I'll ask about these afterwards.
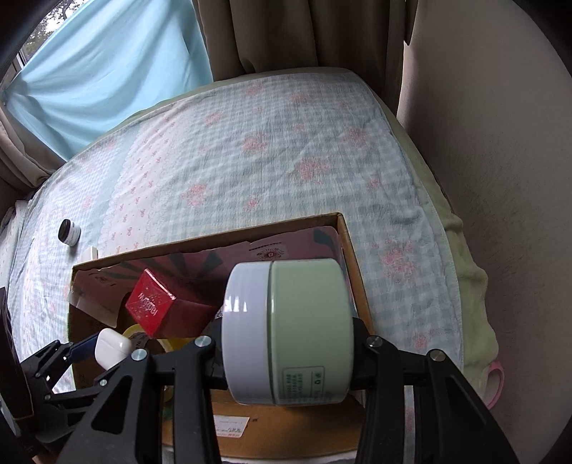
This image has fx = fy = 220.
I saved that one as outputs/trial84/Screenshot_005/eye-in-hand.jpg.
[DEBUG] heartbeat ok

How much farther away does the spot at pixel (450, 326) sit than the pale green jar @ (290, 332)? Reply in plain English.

0.111 meters more distance.

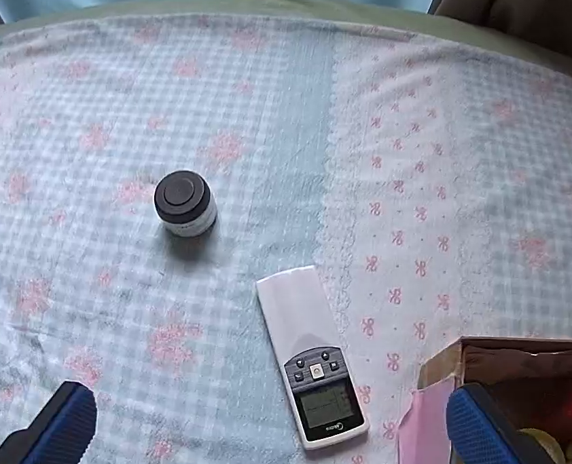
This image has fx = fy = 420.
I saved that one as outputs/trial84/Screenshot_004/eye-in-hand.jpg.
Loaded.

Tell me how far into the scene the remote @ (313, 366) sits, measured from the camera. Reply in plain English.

Depth: 0.332 meters.

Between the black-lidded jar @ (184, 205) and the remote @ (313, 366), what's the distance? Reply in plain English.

I get 0.179 meters.

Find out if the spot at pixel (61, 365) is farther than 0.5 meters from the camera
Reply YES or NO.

NO

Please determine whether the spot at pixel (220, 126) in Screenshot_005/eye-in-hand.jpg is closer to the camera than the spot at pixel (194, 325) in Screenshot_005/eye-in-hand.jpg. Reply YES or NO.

NO

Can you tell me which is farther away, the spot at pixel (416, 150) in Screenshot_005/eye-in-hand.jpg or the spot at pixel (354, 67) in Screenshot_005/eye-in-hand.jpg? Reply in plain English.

That's the spot at pixel (354, 67) in Screenshot_005/eye-in-hand.jpg.

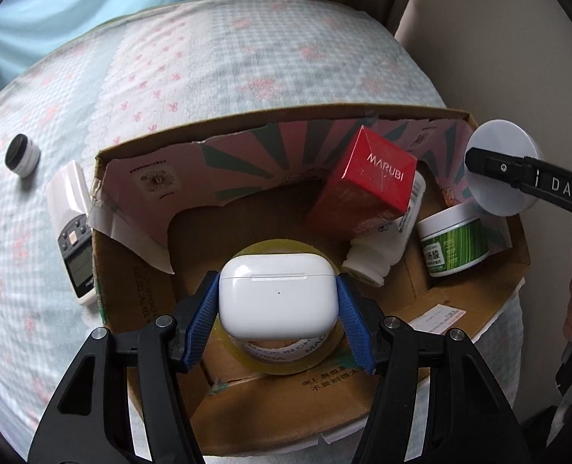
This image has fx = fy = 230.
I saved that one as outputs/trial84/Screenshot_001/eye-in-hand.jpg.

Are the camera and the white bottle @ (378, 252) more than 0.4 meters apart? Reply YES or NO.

NO

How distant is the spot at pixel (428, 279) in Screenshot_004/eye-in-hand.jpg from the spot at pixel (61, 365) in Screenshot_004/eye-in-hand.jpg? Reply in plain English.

About 0.358 meters.

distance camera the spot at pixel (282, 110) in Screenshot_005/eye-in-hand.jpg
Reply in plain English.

Looks like 0.365 meters.

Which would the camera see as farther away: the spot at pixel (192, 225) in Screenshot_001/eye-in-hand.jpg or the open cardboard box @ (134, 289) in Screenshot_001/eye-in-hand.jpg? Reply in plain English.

The spot at pixel (192, 225) in Screenshot_001/eye-in-hand.jpg is deeper.

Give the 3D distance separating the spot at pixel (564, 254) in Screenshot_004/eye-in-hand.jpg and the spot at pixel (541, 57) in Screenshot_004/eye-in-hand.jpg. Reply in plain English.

They're about 0.415 meters apart.

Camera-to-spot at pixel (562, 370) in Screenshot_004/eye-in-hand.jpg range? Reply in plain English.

0.290 meters.

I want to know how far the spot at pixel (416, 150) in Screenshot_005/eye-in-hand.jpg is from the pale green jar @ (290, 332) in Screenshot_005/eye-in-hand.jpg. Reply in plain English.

About 0.388 meters apart.

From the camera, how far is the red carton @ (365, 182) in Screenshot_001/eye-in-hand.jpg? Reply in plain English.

About 0.109 meters from the camera.

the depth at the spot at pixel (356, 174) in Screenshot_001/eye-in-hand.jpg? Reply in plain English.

Depth: 0.110 meters.

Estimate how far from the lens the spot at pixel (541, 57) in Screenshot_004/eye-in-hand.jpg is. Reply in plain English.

The spot at pixel (541, 57) in Screenshot_004/eye-in-hand.jpg sits about 0.587 meters away.

